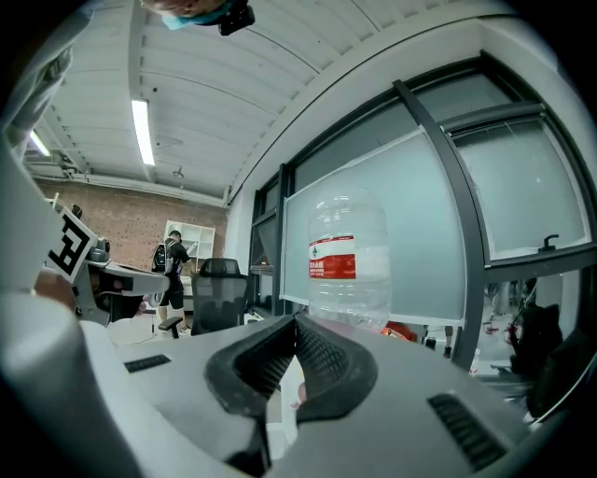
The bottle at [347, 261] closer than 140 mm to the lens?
No
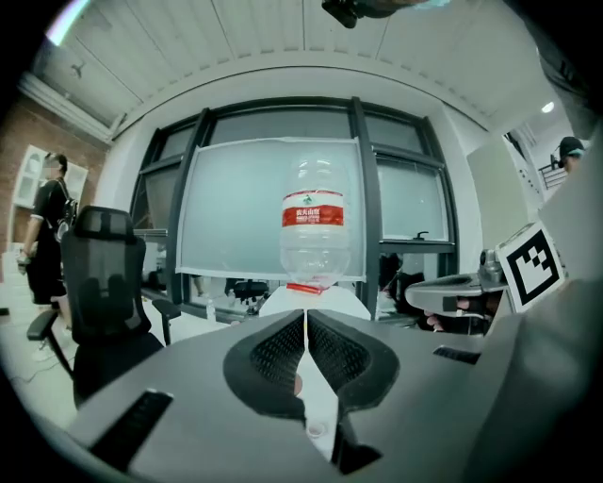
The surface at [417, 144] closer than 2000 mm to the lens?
Yes
